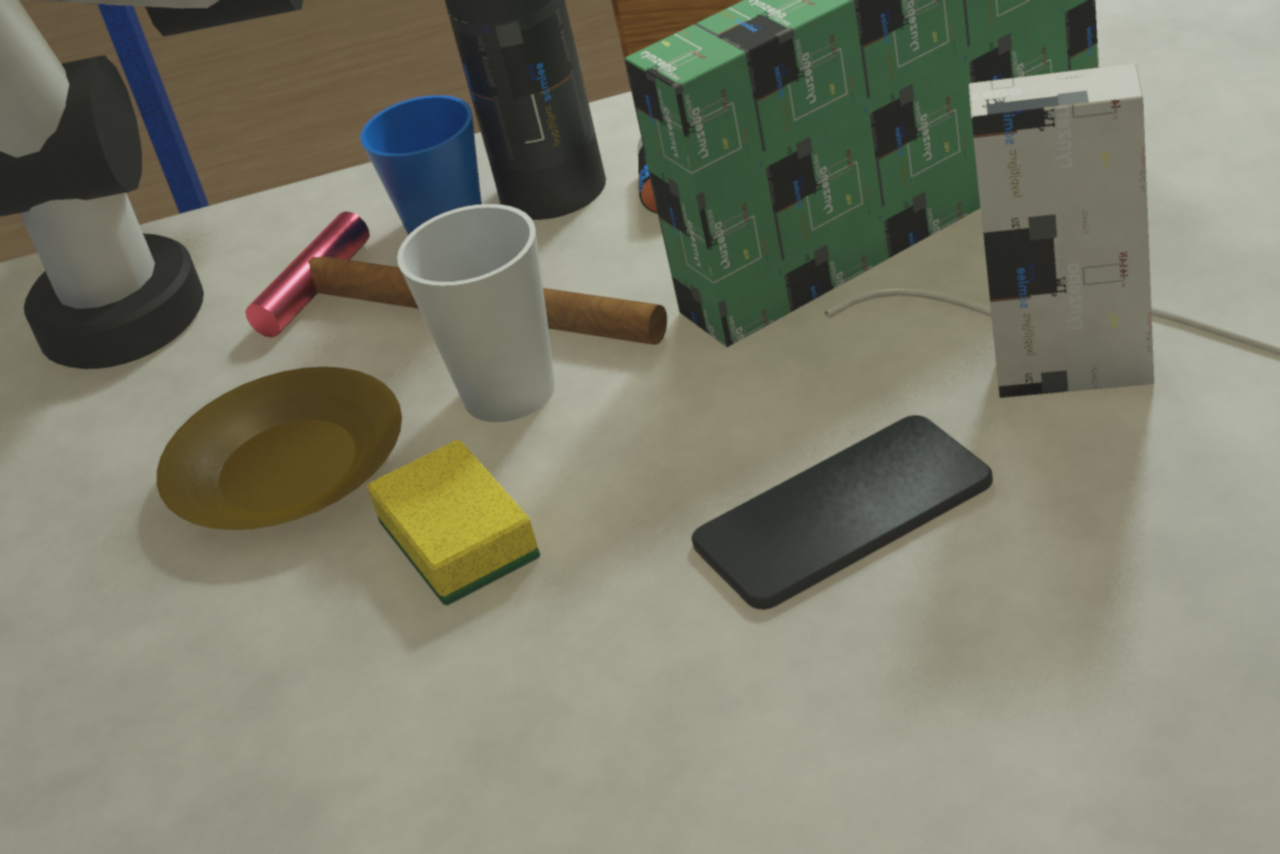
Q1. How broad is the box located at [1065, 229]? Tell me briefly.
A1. Roughly 3.3 inches.

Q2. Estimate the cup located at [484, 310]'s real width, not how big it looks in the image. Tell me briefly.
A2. Probably around 2.7 inches.

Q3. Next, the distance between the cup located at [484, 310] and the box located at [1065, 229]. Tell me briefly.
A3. ~12.8 inches

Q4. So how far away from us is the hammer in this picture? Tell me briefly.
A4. Close to 51.3 inches.

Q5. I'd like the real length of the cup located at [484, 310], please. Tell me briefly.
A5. About 5.0 inches, I think.

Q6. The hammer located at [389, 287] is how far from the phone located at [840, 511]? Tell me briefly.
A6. Roughly 15.0 inches in a straight line.

